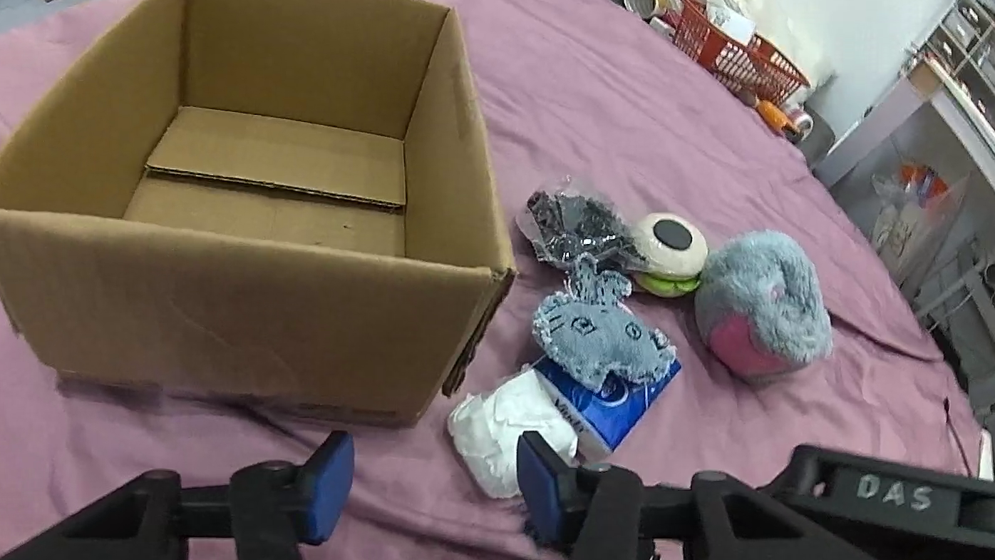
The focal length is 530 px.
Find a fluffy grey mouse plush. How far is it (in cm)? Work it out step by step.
Pixel: (584, 327)
Opposite edges: (560, 291), (655, 381)
Span in pixels = sqrt((655 - 560)^2 + (381 - 291)^2) = 131 px
True span ≈ 5.5 cm
Depth = focal length * true span / span in pixels = 530 * 5.5 / 131 = 22.3 cm
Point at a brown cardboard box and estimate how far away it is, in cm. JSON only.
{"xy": [271, 212], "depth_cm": 24.0}
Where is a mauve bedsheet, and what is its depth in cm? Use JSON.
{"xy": [549, 44], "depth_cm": 43.2}
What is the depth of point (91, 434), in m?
0.161
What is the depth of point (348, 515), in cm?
17.4
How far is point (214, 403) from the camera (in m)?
0.178
